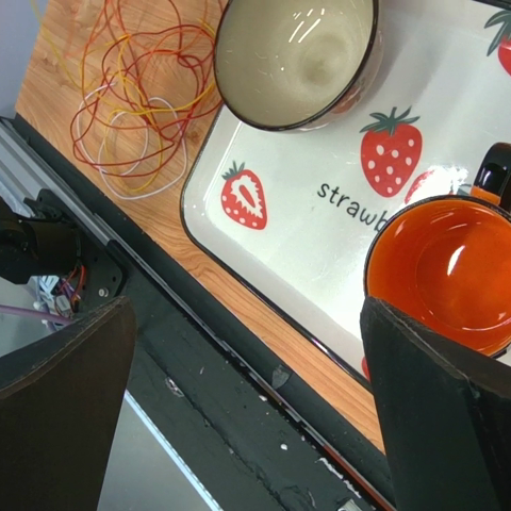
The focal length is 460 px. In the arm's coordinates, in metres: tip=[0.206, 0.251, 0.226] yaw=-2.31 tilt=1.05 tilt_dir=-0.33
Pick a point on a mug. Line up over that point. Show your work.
Mug: pixel (454, 270)
Where the gripper would land: (413, 288)
Offset right in the image ≈ 0.022 m
Offset up in the image ≈ 0.012 m
Image right, in the arm's axes = (cos(yaw), sin(yaw)) = (cos(-2.31), sin(-2.31)) = (-0.674, -0.739)
Image up, in the arm's axes = (-sin(yaw), cos(yaw)) = (0.739, -0.674)
Move = offset right × image right + offset up × image up = 0.022 × (-0.674, -0.739) + 0.012 × (0.739, -0.674) = (-0.006, -0.024) m
Target = tip + move = (0.206, 0.251) + (-0.006, -0.024) = (0.200, 0.227) m
Distance to move = √((-0.006)² + (-0.024)²) = 0.025 m
Lined up already (within 0.02 m)? 0.025 ≥ 0.02, so no
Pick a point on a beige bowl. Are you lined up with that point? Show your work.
Beige bowl: pixel (296, 55)
Where the gripper would land: (413, 288)
Offset right in the image ≈ -0.089 m
Offset up in the image ≈ 0.185 m
Image right, in the arm's axes = (cos(yaw), sin(yaw)) = (cos(-2.31), sin(-2.31)) = (-0.674, -0.739)
Image up, in the arm's axes = (-sin(yaw), cos(yaw)) = (0.739, -0.674)
Move = offset right × image right + offset up × image up = -0.089 × (-0.674, -0.739) + 0.185 × (0.739, -0.674) = (0.197, -0.059) m
Target = tip + move = (0.206, 0.251) + (0.197, -0.059) = (0.403, 0.192) m
Distance to move = √(0.197² + (-0.059)²) = 0.206 m
Lined up (within 0.02 m)? 0.206 ≥ 0.02, so no
